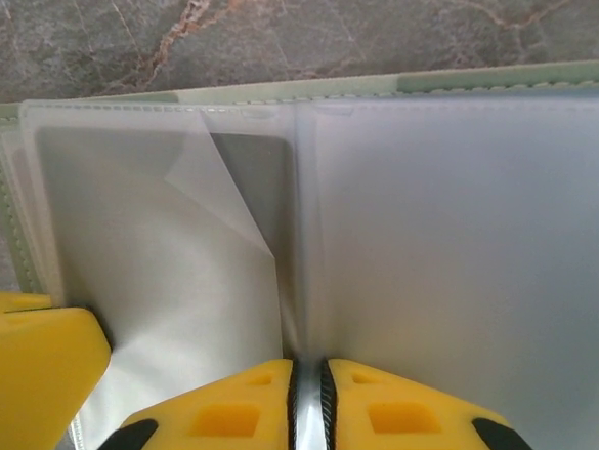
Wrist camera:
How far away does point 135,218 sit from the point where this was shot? about 0.091 m
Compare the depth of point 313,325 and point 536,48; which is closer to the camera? point 536,48
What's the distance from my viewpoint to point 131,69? about 0.087 m
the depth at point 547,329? about 0.071 m
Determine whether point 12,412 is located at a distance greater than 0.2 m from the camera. no
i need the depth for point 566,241 about 0.065 m
